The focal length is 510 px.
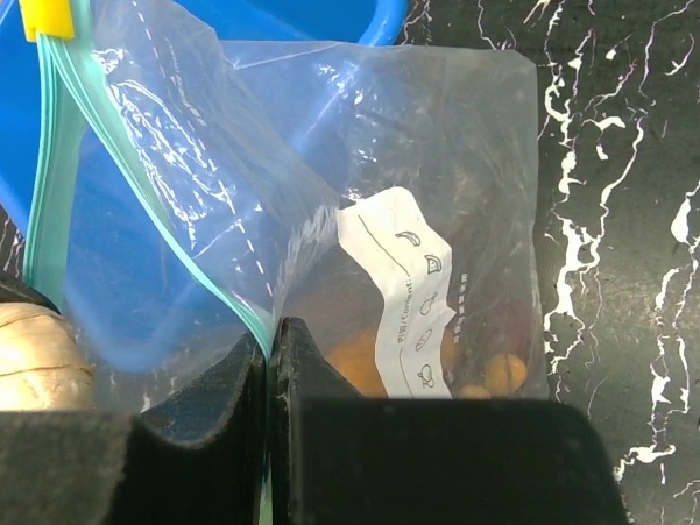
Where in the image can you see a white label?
(407, 293)

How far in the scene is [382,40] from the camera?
0.278 metres

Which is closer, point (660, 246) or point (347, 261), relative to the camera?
point (347, 261)

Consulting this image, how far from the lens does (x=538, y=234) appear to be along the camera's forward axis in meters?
0.353

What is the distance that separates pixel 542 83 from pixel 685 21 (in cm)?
8.6

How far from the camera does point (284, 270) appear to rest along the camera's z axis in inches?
4.97

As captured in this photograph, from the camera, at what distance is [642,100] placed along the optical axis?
1.117ft

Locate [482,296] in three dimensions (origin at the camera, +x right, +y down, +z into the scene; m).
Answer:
(0.085, 0.022, 0.338)

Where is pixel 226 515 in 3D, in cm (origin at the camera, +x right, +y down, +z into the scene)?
(-1.7, 3.4, 6.6)

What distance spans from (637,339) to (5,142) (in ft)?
1.927

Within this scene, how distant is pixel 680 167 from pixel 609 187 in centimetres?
3.9

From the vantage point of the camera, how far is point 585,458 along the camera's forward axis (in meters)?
0.033

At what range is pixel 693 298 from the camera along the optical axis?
313mm

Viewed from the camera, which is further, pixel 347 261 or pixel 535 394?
pixel 535 394

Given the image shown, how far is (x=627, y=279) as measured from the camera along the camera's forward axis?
32.8 centimetres

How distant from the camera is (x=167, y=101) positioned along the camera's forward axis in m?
0.118

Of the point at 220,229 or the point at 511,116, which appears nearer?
the point at 220,229

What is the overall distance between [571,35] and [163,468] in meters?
0.403
